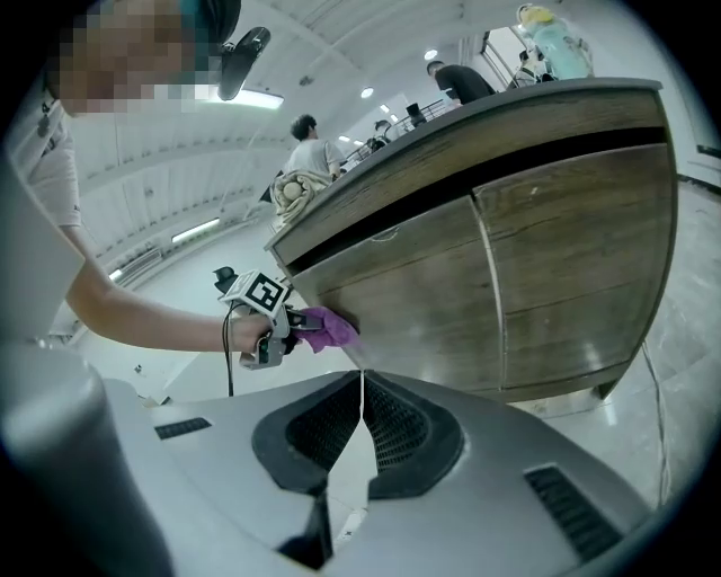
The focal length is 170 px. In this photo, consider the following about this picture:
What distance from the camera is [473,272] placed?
0.709 ft

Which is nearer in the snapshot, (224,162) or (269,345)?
(269,345)

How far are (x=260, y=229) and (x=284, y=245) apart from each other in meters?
5.758

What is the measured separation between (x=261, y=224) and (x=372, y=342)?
5979 mm

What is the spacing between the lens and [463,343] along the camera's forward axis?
0.287 m

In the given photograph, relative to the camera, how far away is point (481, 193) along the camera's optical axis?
0.533ft

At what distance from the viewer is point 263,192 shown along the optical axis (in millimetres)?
3682

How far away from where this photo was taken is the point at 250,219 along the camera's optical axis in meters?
4.456

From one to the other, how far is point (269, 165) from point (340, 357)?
398.8 centimetres

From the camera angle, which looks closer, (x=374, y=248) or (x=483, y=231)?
(x=483, y=231)

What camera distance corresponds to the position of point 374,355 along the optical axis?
1.362ft

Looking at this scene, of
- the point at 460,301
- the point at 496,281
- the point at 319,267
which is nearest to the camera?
the point at 496,281

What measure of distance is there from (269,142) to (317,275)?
11.830 ft

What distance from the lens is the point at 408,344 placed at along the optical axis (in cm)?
34.5

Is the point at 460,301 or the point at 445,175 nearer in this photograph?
the point at 445,175

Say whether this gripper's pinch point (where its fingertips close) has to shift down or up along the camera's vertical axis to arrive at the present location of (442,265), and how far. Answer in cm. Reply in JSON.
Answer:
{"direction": "up", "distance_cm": 8.4}

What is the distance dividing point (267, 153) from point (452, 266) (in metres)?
3.985

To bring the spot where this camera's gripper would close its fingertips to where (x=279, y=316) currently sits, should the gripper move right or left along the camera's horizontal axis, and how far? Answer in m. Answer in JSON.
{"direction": "left", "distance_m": 0.130}

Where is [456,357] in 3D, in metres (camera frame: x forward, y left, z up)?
(0.313, -0.198, -0.147)

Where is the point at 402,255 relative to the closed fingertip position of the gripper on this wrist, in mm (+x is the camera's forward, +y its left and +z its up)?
(141, -68, 100)

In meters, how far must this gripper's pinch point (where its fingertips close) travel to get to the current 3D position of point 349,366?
1.025

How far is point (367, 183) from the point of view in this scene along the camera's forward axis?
0.675ft

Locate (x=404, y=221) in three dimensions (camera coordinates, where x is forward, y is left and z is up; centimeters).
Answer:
(22.1, -5.9, 9.0)

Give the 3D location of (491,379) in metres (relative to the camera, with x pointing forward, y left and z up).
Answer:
(0.309, -0.300, -0.213)

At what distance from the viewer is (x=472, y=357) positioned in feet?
0.975

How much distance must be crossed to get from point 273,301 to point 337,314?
0.501 ft

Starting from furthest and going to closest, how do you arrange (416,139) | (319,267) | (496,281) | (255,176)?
(255,176) > (319,267) > (496,281) > (416,139)
